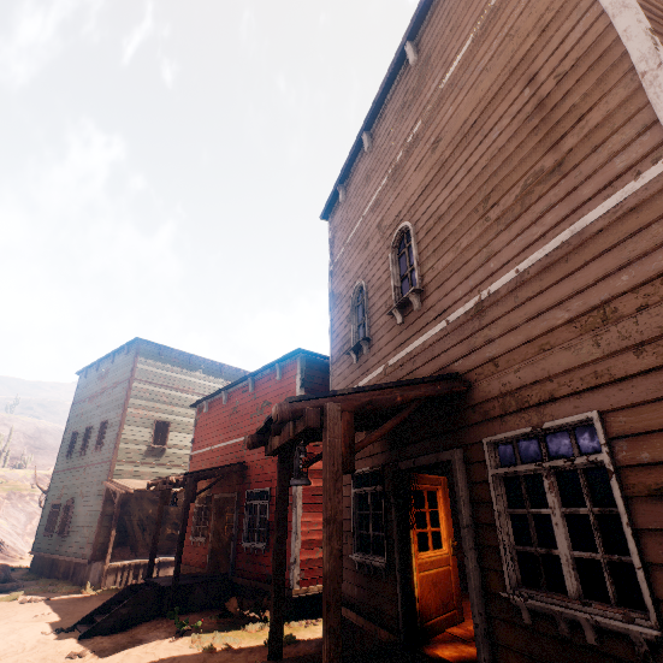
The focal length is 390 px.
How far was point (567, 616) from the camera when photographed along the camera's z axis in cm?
308

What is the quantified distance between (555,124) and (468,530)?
447 centimetres

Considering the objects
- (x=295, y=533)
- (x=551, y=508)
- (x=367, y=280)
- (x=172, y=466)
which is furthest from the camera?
(x=172, y=466)

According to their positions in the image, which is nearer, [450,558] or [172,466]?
[450,558]

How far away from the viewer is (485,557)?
13.4 ft

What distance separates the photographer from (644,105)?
10.3ft

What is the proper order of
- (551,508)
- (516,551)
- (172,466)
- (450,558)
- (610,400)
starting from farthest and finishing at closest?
1. (172,466)
2. (450,558)
3. (516,551)
4. (551,508)
5. (610,400)

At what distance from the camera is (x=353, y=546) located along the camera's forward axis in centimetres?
713

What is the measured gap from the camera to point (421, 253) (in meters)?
6.30

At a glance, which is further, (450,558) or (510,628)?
(450,558)

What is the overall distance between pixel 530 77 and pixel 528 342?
10.2 feet

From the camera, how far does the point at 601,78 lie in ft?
11.7

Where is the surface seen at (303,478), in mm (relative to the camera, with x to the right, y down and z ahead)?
(-284, 1550, 4053)

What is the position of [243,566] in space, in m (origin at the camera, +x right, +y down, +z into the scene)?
(-2.51, 6.78, 11.11)

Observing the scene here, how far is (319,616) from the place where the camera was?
372 inches

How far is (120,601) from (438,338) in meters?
11.6

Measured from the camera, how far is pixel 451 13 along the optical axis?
642 cm

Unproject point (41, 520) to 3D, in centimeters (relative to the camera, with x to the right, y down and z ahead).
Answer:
(-1597, 1044, 2151)

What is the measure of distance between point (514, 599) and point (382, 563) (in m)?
2.74

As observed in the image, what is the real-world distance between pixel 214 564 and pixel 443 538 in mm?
9417

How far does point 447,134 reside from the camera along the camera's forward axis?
603cm

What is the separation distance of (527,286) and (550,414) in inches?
52.9
